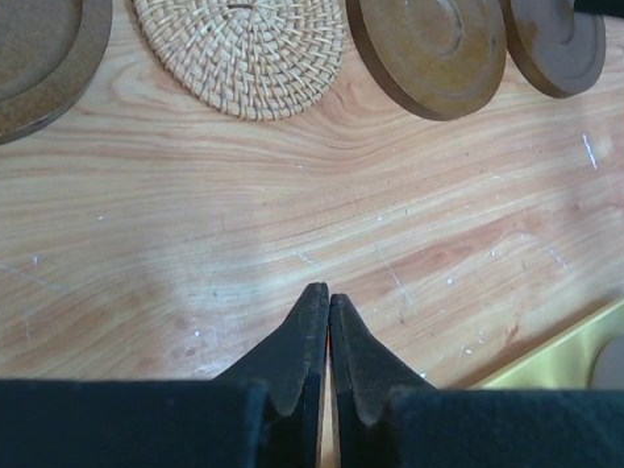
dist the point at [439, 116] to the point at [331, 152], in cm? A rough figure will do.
roughly 7 centimeters
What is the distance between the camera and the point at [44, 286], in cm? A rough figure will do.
Roughly 18 centimeters.
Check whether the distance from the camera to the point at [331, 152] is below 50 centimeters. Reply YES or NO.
YES.
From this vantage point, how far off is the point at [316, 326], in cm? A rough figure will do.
The depth is 11 centimeters.
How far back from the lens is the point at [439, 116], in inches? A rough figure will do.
The point at [439, 116] sits about 11 inches away.
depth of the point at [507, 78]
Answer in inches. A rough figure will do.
It's about 12 inches away.
